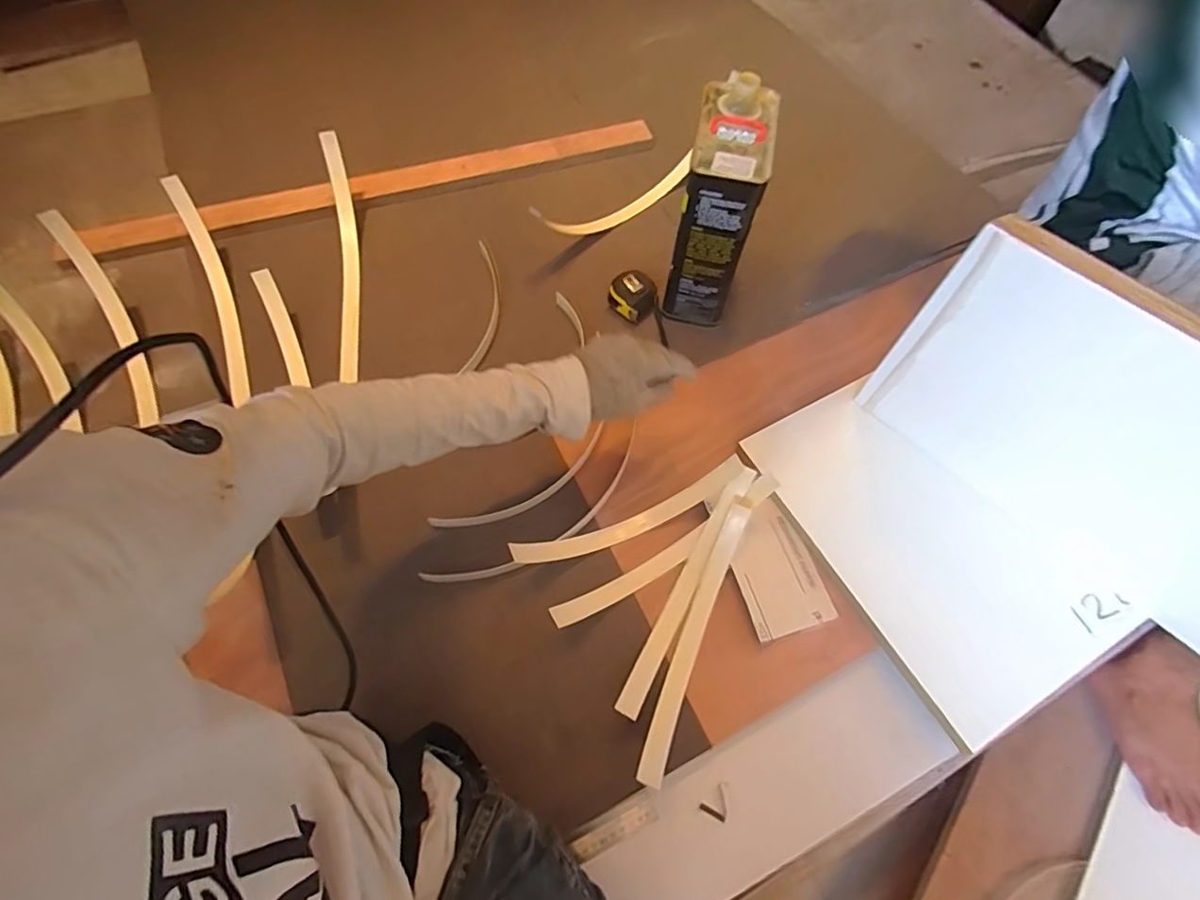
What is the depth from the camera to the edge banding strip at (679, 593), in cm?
59.7
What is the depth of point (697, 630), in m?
0.574
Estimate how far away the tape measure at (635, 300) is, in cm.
80.2
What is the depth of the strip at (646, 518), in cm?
63.3
